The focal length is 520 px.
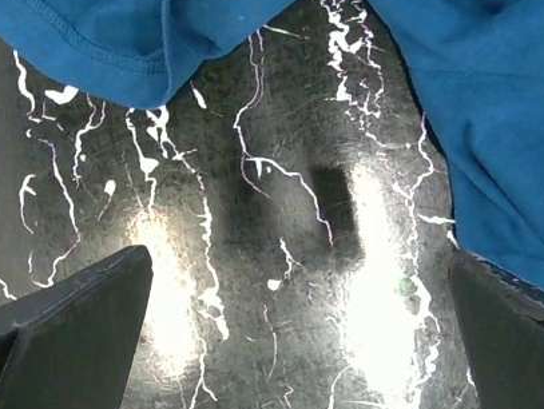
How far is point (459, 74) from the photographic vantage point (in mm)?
225

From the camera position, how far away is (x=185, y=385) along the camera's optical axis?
0.852 ft

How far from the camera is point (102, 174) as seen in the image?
25.0 cm

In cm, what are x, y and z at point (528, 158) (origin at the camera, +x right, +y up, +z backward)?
(11.5, 2.1, -22.6)

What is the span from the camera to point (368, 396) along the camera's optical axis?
0.26 metres

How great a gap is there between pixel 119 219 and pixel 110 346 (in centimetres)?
13.6

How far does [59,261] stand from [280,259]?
10.5 centimetres

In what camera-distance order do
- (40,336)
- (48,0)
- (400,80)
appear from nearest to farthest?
(40,336), (48,0), (400,80)

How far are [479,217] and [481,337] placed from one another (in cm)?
13.5

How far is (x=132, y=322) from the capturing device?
139 millimetres

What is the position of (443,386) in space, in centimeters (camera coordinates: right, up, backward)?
(8.7, -9.3, -26.0)

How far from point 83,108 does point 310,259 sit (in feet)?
0.42

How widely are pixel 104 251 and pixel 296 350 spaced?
10.4 cm

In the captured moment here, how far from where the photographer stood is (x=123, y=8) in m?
0.22

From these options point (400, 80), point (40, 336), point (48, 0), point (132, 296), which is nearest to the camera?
point (40, 336)

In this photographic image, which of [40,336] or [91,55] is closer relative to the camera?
[40,336]

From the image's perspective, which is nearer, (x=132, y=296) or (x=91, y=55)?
(x=132, y=296)

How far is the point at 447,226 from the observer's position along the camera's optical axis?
0.827 ft

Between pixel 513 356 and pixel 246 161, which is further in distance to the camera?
pixel 246 161

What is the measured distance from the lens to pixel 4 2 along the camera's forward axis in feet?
0.74

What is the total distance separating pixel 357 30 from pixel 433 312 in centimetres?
14.3

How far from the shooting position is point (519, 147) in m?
0.23

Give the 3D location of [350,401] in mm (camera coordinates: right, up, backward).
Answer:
(40, -99, -261)
